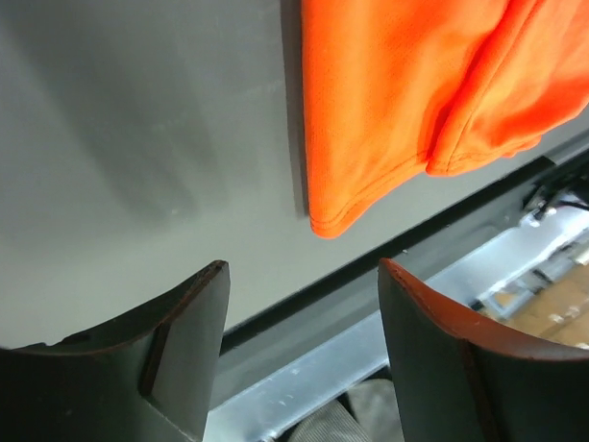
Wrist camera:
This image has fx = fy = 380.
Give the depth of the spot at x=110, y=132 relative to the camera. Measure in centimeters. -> 11.4 centimeters
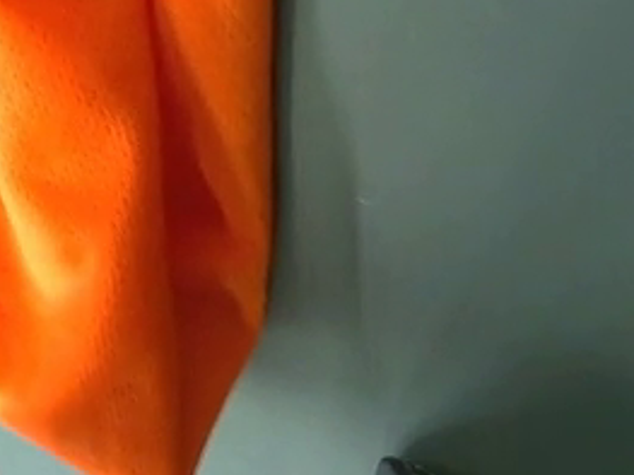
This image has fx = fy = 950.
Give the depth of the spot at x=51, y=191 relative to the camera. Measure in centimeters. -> 13.4 centimeters
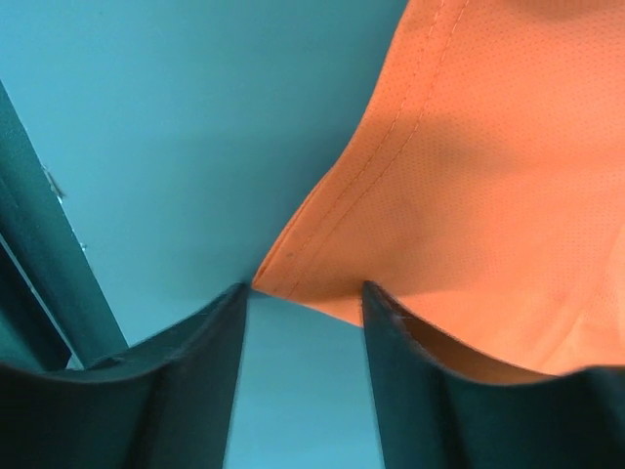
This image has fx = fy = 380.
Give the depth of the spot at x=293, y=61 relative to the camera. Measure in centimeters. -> 10.3 centimeters
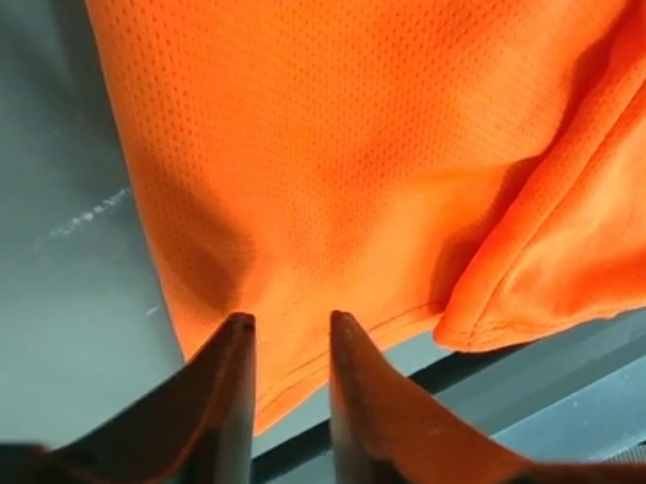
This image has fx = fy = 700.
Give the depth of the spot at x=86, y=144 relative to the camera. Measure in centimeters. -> 11.3 centimeters
